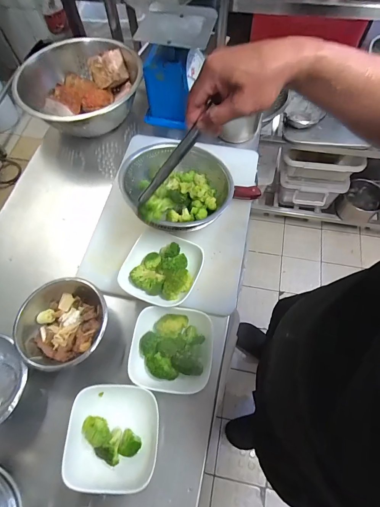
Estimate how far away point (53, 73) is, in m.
0.735
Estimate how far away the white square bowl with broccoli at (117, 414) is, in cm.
49.2
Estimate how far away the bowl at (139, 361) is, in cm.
55.6
